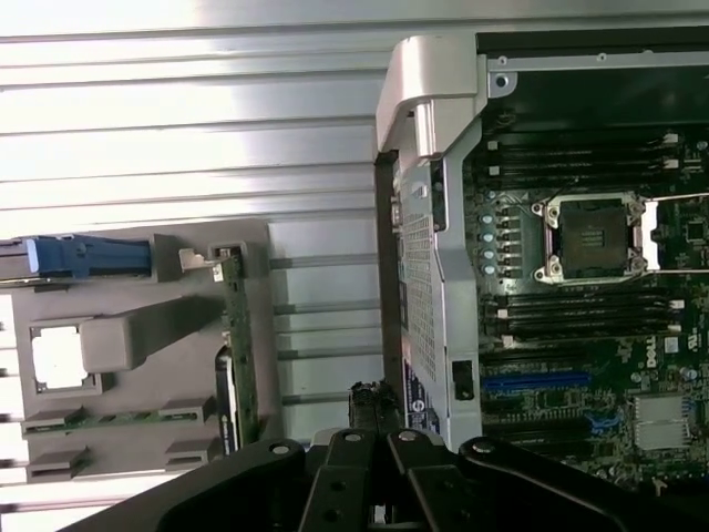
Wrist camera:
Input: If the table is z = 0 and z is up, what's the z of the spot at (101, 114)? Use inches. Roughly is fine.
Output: 0in
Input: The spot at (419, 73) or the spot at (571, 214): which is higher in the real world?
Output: the spot at (419, 73)
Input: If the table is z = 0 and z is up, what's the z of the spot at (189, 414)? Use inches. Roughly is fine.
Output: 1in
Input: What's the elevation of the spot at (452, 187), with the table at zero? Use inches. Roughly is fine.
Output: 6in
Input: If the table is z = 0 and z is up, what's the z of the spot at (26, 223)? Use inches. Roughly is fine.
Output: 0in
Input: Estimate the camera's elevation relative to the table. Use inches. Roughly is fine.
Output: 15in
